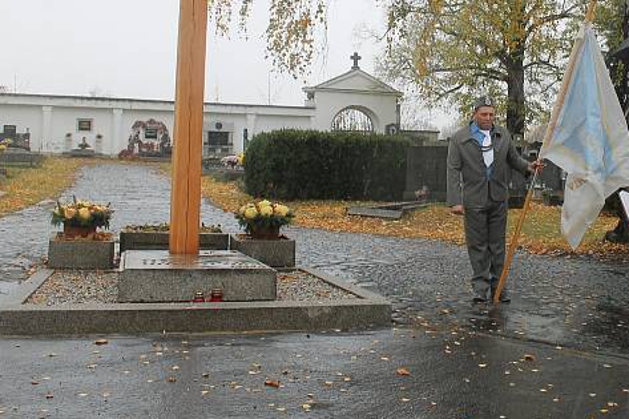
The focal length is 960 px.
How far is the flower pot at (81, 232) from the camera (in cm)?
1052.3
